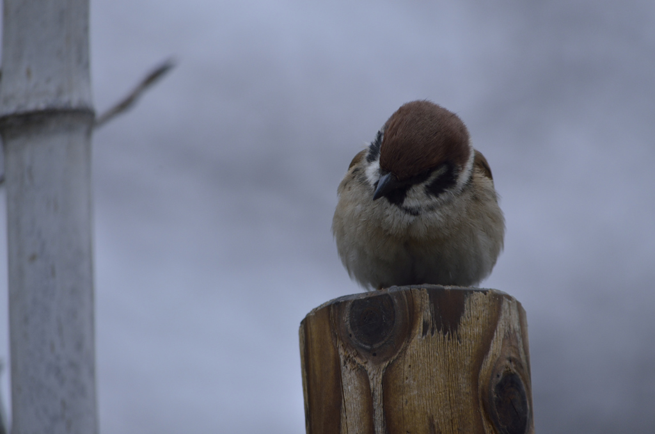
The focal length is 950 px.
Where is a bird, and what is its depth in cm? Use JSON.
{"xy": [418, 205], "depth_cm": 35.2}
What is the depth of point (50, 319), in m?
0.20
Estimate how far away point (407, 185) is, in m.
0.35
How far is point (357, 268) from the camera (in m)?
0.37
